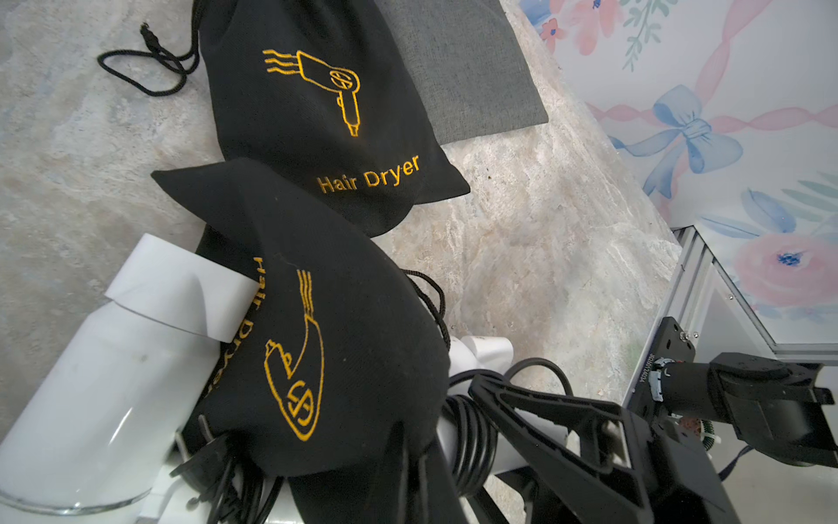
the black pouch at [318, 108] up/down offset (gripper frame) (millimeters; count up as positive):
88
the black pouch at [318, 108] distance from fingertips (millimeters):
201
